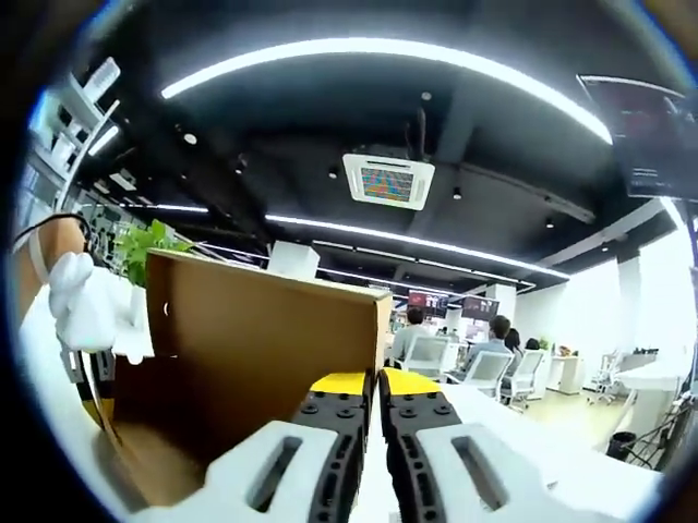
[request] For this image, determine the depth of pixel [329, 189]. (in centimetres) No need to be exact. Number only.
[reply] 321
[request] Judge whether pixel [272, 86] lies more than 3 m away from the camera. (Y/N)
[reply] N.
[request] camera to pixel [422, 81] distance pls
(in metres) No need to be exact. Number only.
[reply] 1.49
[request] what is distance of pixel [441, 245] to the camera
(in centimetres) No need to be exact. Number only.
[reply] 417
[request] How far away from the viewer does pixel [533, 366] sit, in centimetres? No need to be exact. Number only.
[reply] 208
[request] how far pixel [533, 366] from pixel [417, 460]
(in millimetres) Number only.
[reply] 3133
